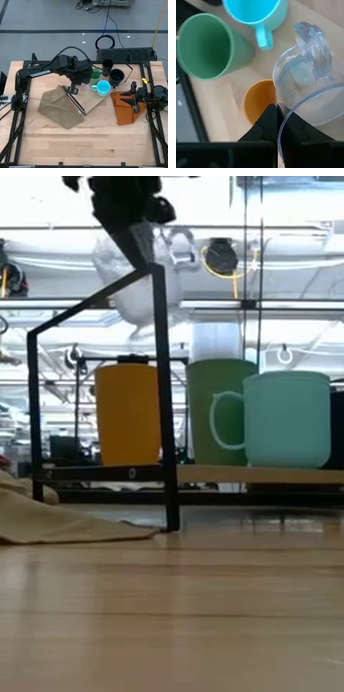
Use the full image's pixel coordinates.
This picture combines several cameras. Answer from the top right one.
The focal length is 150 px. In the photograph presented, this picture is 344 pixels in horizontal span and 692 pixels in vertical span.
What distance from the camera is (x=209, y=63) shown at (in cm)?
24.5

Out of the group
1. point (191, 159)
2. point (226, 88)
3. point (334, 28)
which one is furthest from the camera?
point (226, 88)

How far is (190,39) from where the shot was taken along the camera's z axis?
8.87 inches

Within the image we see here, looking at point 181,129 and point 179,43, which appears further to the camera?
point 181,129

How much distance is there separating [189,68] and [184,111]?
1.445m

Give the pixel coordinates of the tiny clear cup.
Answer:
[325,100]

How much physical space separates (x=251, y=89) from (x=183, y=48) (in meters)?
0.114

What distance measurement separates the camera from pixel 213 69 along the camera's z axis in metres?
0.241

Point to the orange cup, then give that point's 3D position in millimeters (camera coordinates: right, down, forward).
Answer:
(259, 100), at (0, 26, 249)

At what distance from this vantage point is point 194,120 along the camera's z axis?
414mm

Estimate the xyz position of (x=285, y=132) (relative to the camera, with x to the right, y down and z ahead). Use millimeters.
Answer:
(13, 25, 78)

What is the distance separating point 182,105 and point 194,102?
1.213 metres

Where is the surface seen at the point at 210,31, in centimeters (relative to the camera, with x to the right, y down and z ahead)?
(-7.9, -8.4, 24.4)

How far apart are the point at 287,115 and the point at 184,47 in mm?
197

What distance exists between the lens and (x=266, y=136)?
0.201ft

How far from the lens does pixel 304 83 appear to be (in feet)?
0.459

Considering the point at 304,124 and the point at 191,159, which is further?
the point at 304,124

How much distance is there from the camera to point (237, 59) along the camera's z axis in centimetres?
22.8

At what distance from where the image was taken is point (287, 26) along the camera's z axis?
0.291 metres
